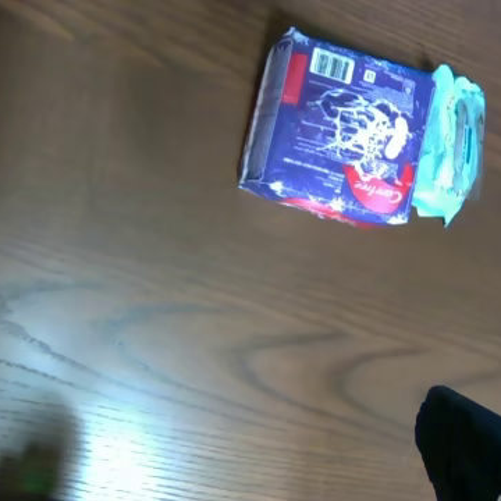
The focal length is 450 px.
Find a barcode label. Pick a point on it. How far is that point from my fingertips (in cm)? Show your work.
Where the fingertips would meet: at (196, 411), depth ≈ 9.5 cm
Barcode label: at (331, 64), depth ≈ 32.7 cm
Ahead = object depth - fingertip depth = 32.7 - 9.5 = 23.2 cm
Right of the fingertips ≈ 9.6 cm
Down from the fingertips ≈ -17.0 cm
Straight-line distance = √(ahead² + right² + down²) = √(23.2² + 9.6² + (-17.0)²) = 30.3 cm
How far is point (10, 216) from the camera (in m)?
0.350
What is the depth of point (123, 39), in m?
0.356
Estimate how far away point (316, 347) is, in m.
0.403
